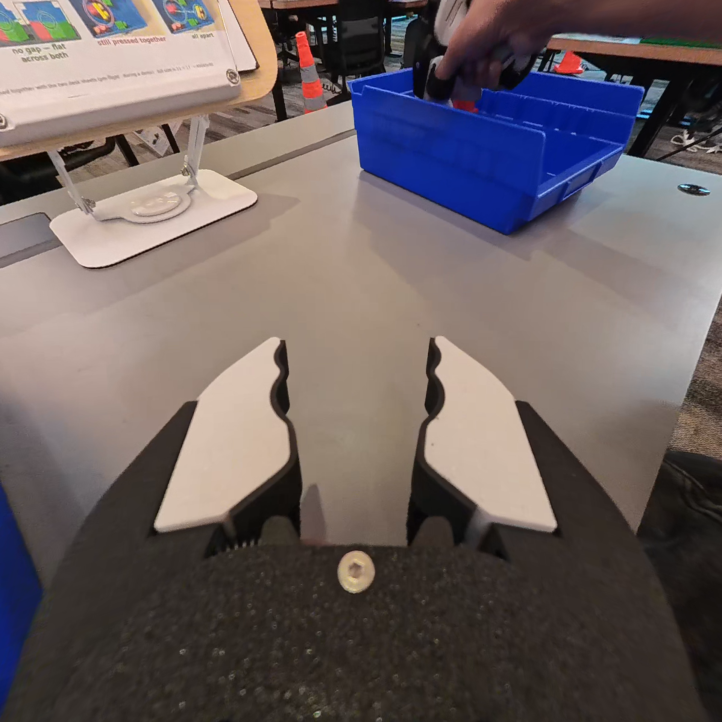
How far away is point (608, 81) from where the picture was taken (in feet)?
5.968

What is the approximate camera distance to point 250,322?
27.5cm

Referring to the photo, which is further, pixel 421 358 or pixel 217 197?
pixel 217 197

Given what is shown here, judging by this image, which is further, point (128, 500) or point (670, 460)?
point (670, 460)

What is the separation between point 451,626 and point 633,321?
0.323 metres

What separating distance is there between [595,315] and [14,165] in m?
1.969

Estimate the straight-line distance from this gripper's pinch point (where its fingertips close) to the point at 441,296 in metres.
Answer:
0.175

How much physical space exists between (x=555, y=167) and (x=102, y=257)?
0.595m

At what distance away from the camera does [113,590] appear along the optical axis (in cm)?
5.0

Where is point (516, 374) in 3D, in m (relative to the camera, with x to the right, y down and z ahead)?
(0.120, 0.011, 0.234)

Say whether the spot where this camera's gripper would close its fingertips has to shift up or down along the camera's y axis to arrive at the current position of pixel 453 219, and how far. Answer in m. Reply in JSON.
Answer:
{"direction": "up", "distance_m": 0.167}

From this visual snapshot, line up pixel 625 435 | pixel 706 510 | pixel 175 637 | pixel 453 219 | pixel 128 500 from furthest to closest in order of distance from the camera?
pixel 453 219 → pixel 706 510 → pixel 625 435 → pixel 128 500 → pixel 175 637

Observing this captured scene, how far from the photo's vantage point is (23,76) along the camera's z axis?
0.745 ft

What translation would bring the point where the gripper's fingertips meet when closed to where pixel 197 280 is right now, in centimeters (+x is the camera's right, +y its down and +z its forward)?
(-16.8, -7.4, 17.1)

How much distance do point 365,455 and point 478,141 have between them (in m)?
0.326

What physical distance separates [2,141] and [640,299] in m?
0.539

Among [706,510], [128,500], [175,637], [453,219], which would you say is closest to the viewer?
[175,637]

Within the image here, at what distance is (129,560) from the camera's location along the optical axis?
54 mm

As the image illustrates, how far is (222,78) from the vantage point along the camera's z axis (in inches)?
11.40

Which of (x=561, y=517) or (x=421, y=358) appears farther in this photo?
(x=421, y=358)

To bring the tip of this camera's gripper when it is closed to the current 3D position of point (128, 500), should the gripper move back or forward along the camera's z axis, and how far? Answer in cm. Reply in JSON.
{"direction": "back", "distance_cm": 8.0}

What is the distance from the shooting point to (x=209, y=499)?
0.064 m

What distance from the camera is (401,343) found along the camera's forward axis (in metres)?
0.256

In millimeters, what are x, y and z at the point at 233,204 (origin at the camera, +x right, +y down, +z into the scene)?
(-172, -210, 407)

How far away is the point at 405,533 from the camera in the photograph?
0.557 feet

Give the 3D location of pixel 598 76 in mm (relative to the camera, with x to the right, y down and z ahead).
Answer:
(2385, -2849, 3038)

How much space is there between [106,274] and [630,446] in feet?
1.596
